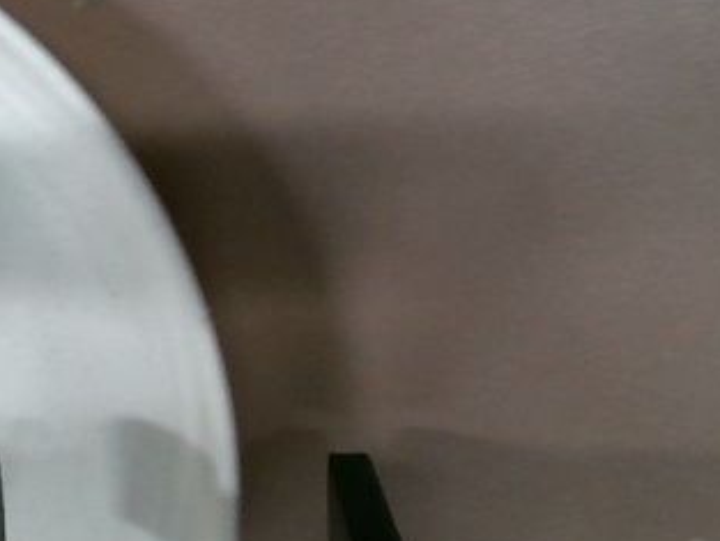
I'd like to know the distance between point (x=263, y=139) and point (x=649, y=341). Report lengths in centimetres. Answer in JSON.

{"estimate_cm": 7.4}

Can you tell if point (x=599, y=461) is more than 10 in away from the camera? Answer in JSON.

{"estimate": false}

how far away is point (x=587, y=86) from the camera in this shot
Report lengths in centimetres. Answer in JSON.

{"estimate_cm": 15.2}

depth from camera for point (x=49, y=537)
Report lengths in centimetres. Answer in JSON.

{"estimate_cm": 17.9}

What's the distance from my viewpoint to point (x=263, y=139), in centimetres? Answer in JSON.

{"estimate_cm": 15.9}

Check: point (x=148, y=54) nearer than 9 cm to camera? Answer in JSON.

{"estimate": false}

